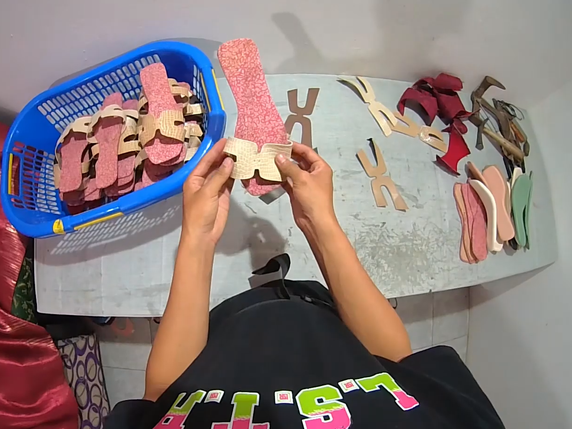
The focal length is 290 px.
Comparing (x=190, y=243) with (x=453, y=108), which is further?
(x=453, y=108)

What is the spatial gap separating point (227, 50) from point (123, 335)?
1531mm

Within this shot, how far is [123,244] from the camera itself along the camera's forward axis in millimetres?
684

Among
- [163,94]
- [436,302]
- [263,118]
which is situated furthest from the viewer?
[436,302]

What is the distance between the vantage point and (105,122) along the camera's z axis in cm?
56.3

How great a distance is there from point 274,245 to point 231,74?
442 mm

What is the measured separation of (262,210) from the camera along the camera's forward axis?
736 mm

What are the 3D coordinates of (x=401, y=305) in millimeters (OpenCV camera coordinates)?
(656, 485, 1452)

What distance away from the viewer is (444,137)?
841 mm

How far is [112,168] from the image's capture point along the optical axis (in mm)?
528

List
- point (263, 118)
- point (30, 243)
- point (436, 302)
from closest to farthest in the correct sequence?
point (263, 118), point (30, 243), point (436, 302)

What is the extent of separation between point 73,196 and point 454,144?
113.5cm

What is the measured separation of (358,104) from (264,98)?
0.520 metres

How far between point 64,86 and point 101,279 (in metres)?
0.548

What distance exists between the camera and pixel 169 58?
0.596m

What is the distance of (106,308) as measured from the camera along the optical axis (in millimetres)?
630

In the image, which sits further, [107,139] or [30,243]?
[30,243]

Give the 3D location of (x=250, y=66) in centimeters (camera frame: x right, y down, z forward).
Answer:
(-4.5, -22.0, 38.6)

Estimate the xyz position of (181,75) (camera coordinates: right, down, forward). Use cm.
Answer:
(-23.9, -34.4, 60.7)

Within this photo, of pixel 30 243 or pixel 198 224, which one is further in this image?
pixel 30 243

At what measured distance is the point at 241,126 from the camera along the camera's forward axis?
417mm

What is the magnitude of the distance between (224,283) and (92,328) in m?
0.962

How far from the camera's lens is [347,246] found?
1.316ft
